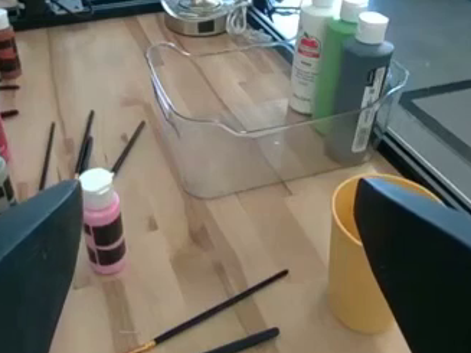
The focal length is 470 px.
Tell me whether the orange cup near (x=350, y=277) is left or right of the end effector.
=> Right, I think.
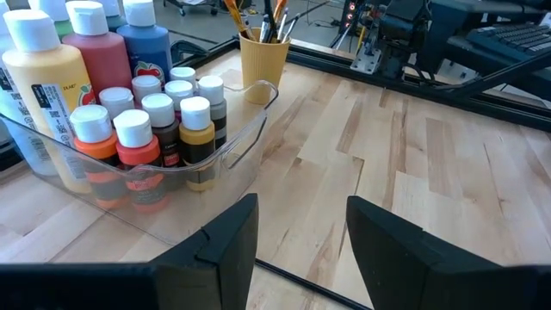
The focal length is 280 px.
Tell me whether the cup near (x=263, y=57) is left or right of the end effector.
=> Left, I think.
